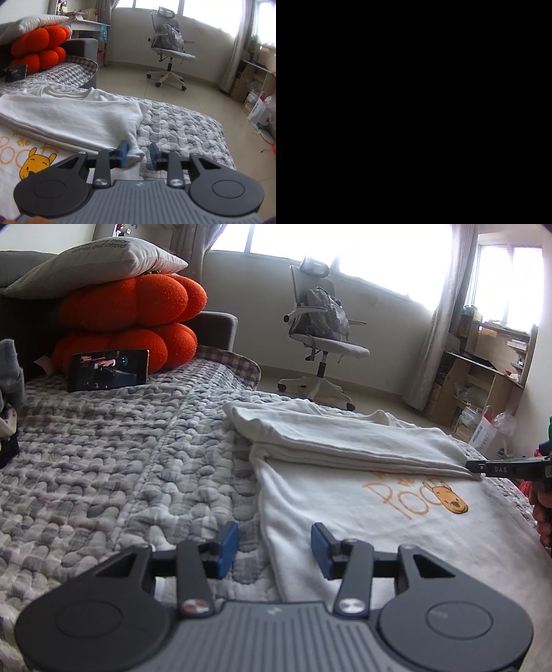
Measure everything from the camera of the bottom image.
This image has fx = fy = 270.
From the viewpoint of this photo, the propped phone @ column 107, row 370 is forty centimetres away.
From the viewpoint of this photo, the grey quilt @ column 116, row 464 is twenty-three centimetres away.
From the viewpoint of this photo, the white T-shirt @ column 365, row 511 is twenty centimetres away.
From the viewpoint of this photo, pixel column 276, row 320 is two hundred ten centimetres away.
